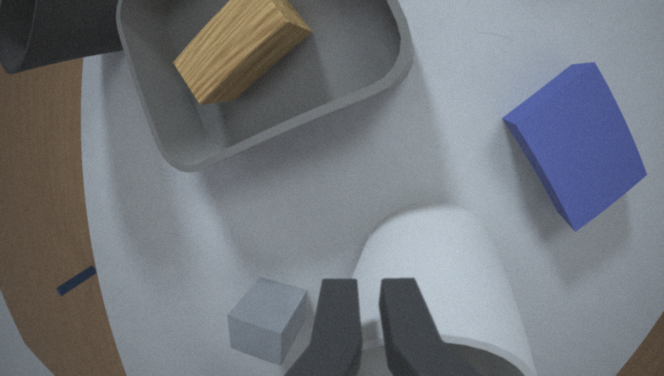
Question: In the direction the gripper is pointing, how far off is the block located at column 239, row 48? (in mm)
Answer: 94

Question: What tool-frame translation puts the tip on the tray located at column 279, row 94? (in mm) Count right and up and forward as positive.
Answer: [-43, +39, +127]

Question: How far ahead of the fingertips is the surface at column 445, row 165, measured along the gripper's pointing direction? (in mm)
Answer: 101

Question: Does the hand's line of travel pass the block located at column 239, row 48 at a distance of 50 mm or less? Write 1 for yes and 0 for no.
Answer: 0

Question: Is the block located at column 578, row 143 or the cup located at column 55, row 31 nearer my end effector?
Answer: block

